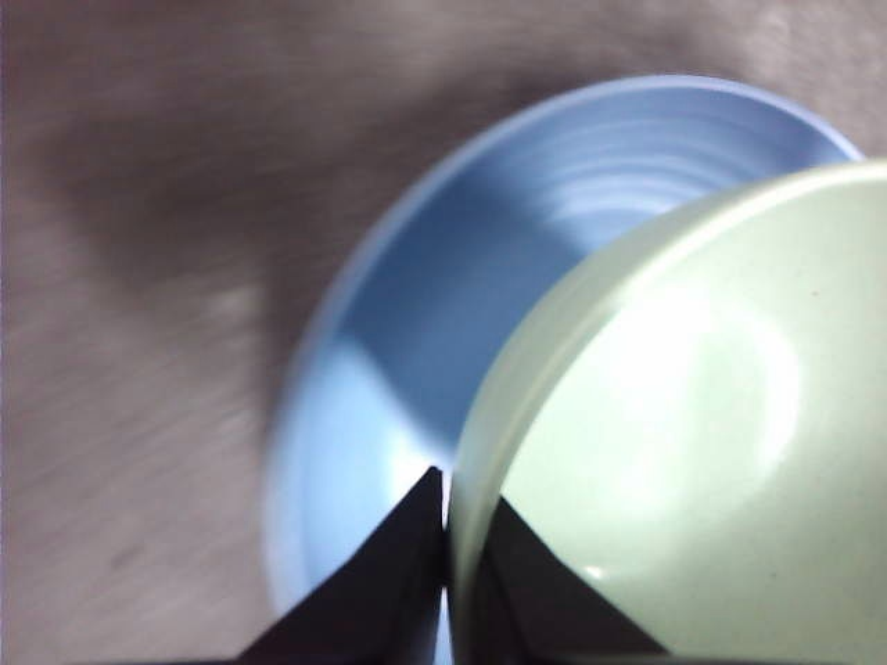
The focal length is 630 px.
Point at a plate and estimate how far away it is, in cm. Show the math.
Pixel: (416, 305)
Edges: (268, 462), (744, 86)
Size in the image = √((744 - 268)² + (462 - 86)²) = 607 px
Real size ≈ 16.0 cm
Distance = focal length · real size / size in the image = 630 · 16.0 / 607 = 16.6 cm
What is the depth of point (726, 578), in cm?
15.8
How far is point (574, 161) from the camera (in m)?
0.169
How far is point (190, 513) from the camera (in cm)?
16.6
